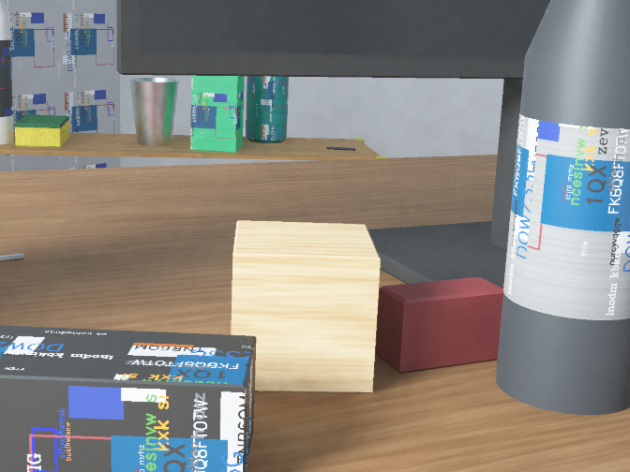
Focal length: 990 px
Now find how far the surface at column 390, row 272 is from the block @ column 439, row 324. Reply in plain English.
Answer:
approx 14.7 cm
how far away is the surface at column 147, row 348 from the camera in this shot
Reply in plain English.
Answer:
Approximately 34.1 cm.
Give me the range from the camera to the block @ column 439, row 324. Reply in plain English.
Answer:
Estimated at 42.8 cm.
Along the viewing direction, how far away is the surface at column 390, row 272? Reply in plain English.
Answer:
Its depth is about 57.4 cm.
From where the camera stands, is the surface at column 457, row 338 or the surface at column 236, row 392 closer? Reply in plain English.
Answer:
The surface at column 236, row 392.
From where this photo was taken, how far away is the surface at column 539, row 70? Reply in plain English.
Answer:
About 37.6 cm.
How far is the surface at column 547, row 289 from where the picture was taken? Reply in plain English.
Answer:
About 38.5 cm.
